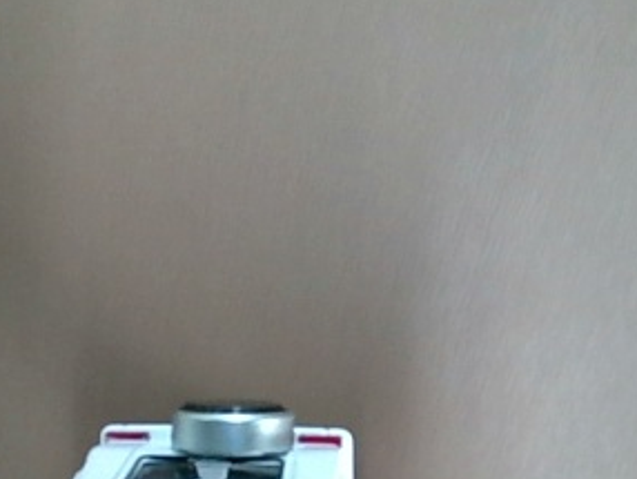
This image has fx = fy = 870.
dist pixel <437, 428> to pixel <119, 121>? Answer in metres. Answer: 0.09 m
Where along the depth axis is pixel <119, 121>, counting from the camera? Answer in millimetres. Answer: 187 mm
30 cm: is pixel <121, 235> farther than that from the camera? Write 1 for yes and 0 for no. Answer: 0
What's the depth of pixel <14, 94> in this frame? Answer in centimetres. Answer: 19 cm
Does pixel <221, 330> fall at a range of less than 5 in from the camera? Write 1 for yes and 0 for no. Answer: 0
